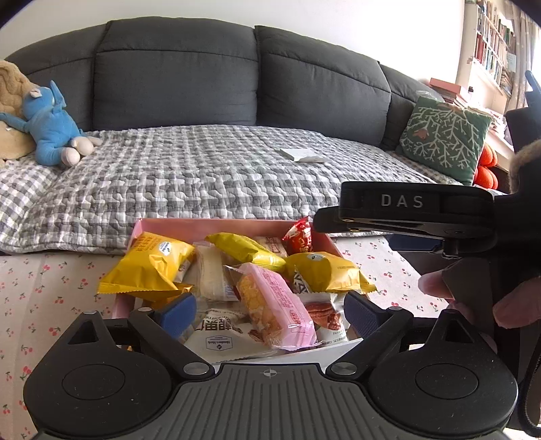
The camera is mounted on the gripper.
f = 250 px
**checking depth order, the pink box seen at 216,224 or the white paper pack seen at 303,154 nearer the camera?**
The pink box.

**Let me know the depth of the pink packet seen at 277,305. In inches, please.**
7.3 inches.

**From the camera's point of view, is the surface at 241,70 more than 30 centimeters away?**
Yes.

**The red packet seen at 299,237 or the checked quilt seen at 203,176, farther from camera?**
The checked quilt.

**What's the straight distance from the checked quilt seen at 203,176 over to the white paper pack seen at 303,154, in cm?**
23.2 centimeters.

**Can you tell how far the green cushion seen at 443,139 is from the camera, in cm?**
80.8 centimeters.

